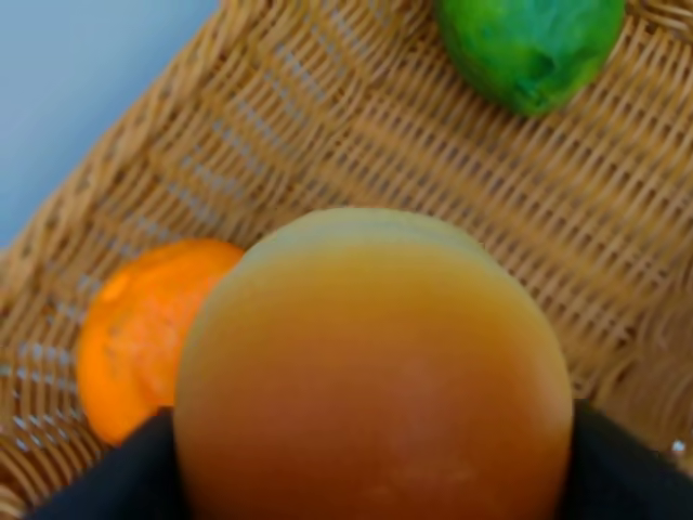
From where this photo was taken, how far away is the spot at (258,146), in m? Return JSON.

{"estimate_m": 0.223}

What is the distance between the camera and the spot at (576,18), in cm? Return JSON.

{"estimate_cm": 19.2}

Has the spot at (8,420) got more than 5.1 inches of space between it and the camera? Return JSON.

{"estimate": true}

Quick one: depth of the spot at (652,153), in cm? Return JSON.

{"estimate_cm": 21.7}

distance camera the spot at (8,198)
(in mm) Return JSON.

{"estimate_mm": 259}

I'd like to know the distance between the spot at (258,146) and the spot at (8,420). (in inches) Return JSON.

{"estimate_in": 4.4}

